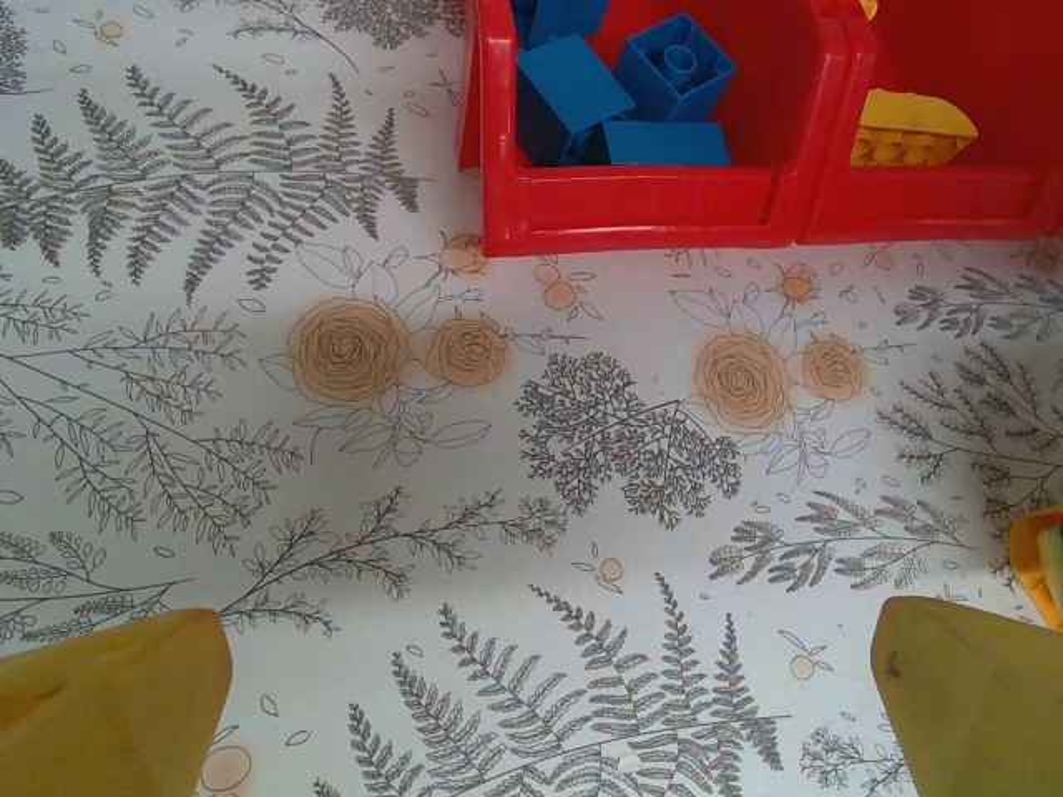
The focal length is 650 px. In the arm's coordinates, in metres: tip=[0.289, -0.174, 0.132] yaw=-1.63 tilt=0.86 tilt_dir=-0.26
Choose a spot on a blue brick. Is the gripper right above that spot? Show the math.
Blue brick: at (673, 67)
Spot straight below the gripper: (462, 648)
Offset right in the image ~ 0.065 m
Offset up in the image ~ 0.199 m
Image right, in the arm's axes = (cos(yaw), sin(yaw)) = (cos(-1.63), sin(-1.63)) = (-0.059, -0.998)
Image up, in the arm's axes = (-sin(yaw), cos(yaw)) = (0.998, -0.059)
Move = offset right * image right + offset up * image up = 0.065 * (-0.059, -0.998) + 0.199 * (0.998, -0.059) = (0.195, -0.077) m
Goal = tip + move = (0.289, -0.174) + (0.195, -0.077) = (0.484, -0.251) m
Distance to move = sqrt(0.195**2 + (-0.077)**2) = 0.210 m
Lined up (within 0.02 m)? 0.210 >= 0.02, so no
